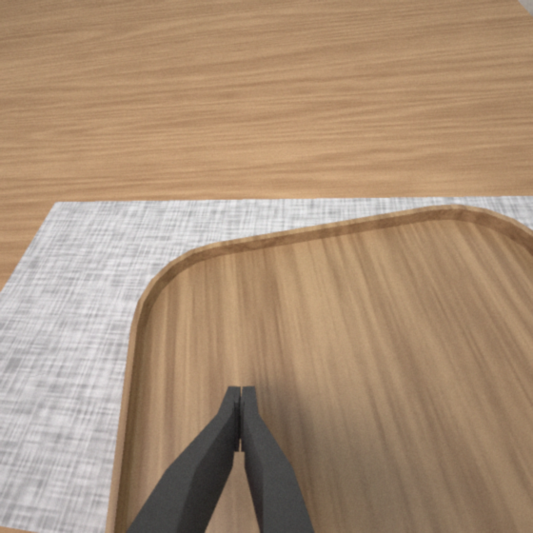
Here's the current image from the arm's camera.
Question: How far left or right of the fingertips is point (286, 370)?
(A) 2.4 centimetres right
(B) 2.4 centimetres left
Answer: A

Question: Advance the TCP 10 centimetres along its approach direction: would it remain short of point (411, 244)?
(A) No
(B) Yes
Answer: A

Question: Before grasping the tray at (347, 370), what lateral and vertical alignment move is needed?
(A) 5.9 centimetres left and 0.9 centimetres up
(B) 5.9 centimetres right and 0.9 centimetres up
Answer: B

